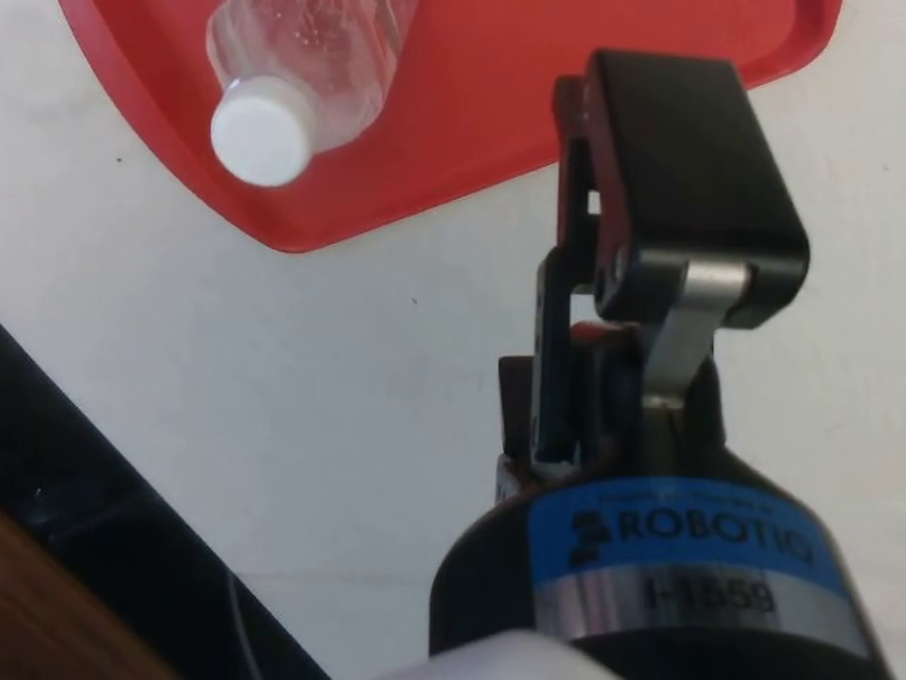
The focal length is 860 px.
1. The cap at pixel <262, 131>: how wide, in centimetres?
roughly 3.2 cm
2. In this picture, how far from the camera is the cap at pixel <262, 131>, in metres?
roughly 0.271 m
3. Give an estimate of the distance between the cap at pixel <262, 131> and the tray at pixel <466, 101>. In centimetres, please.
roughly 24.7 cm
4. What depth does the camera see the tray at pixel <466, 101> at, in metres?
roughly 0.496 m
